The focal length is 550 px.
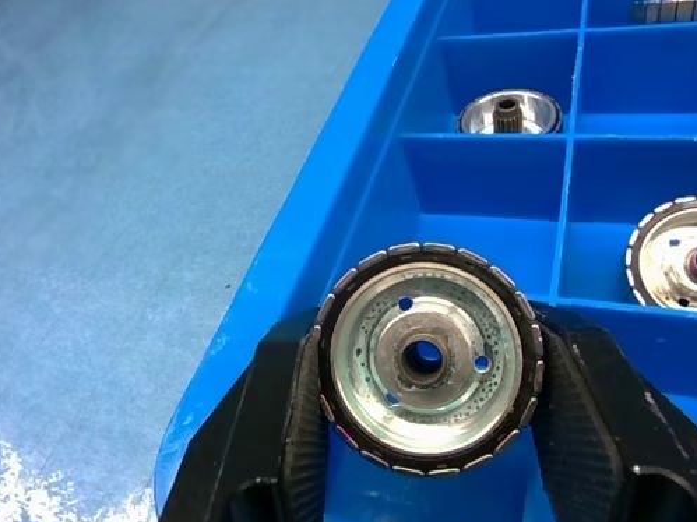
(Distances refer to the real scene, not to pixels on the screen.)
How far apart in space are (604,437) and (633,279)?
117mm

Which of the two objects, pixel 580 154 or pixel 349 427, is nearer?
pixel 349 427

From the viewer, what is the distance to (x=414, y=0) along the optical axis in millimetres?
198

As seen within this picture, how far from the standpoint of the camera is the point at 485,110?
0.205 m

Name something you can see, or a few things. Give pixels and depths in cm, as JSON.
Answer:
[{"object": "roller", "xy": [430, 356], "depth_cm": 9.5}]

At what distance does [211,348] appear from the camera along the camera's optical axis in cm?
11.6

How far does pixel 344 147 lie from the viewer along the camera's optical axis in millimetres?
152

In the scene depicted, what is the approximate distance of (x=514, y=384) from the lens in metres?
0.086

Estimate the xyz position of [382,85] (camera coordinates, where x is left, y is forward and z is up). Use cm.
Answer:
(-1.0, 17.0, 5.4)

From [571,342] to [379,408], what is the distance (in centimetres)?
3.2

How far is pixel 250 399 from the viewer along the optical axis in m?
0.076

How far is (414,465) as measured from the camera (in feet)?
0.284

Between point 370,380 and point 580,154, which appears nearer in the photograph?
point 370,380

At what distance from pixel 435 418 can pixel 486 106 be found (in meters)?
0.148

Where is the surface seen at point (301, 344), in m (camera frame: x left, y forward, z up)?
(0.007, 0.088, -0.013)

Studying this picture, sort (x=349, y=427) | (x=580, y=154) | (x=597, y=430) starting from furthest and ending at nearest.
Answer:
1. (x=580, y=154)
2. (x=349, y=427)
3. (x=597, y=430)

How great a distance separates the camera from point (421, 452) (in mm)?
87

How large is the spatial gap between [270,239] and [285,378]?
0.198ft
